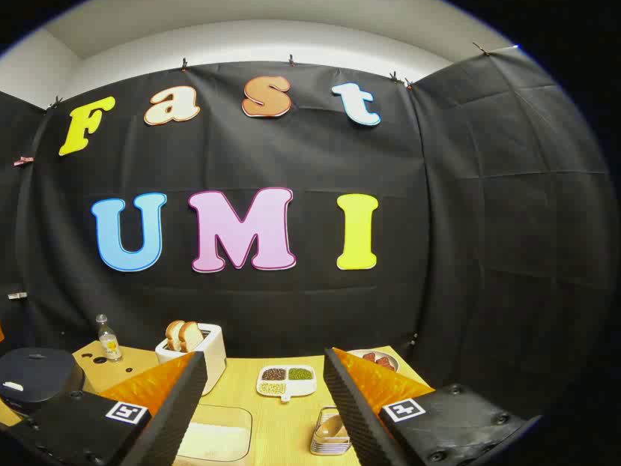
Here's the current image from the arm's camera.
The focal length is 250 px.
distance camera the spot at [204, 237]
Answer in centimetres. I'd say 73.8 cm.
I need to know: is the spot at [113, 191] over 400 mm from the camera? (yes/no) yes
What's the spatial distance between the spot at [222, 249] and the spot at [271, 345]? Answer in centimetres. Estimated: 42.7 cm.
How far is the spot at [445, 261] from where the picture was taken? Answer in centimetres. Approximately 89.5 cm.
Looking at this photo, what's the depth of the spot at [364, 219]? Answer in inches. It's about 35.5 in away.
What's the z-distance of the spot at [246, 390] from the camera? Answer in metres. Depth: 0.484 m.
